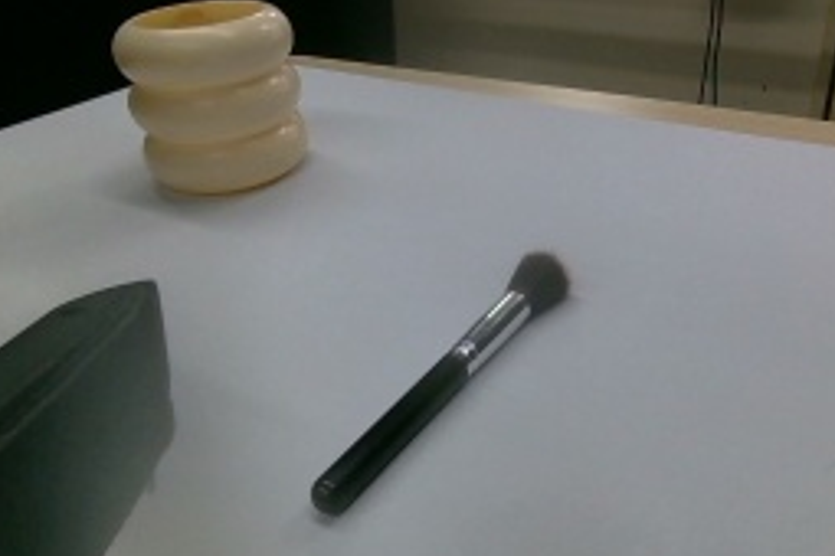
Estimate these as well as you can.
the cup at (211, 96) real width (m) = 0.097
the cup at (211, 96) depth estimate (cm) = 39.7
